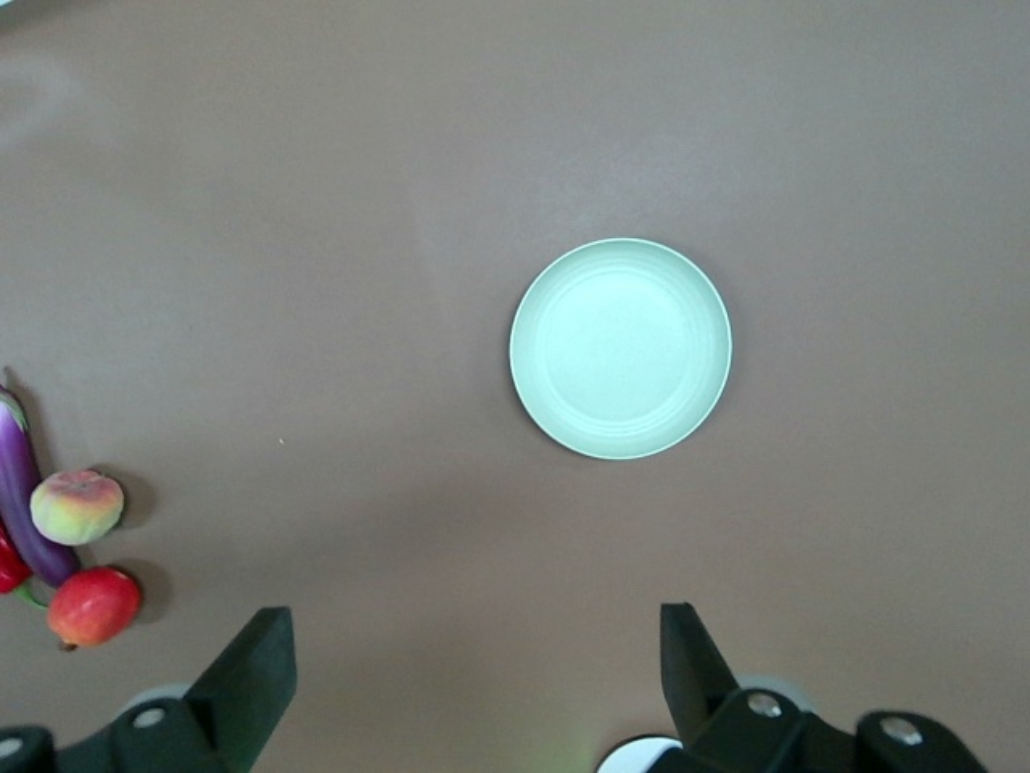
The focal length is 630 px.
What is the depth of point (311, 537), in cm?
69.3
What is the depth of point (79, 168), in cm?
63.7
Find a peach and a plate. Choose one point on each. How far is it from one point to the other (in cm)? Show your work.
Peach: at (76, 506), depth ≈ 62.5 cm
Plate: at (620, 350), depth ≈ 64.9 cm
Gap across the image ≈ 57.6 cm
Depth gap = 64.9 - 62.5 = 2.4 cm
Total distance = √(gap across the image² + depth gap²) = √(57.6² + 2.4²) = 57.6 cm
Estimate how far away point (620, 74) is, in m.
0.614
